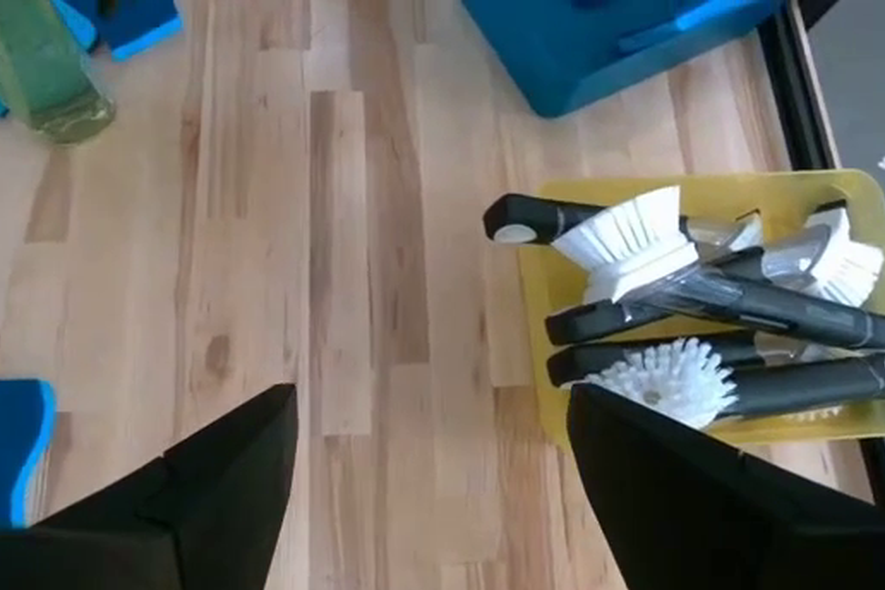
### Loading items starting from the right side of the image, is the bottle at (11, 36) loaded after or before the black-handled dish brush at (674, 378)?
after

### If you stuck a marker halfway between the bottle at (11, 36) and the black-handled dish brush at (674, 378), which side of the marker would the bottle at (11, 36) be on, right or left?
left

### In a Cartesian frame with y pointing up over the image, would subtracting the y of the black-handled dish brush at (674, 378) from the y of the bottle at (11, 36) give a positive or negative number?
positive

